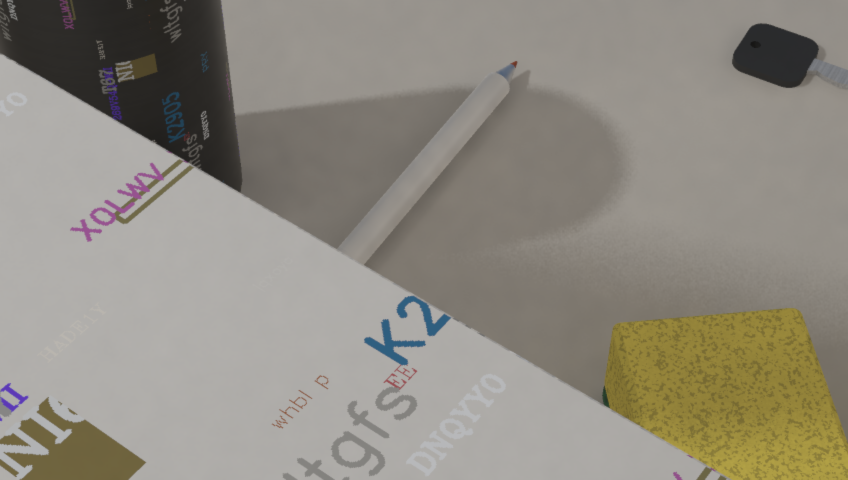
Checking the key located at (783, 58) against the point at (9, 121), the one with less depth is the point at (9, 121).
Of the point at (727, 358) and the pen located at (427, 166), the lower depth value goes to the point at (727, 358).
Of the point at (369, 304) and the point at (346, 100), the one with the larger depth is the point at (346, 100).
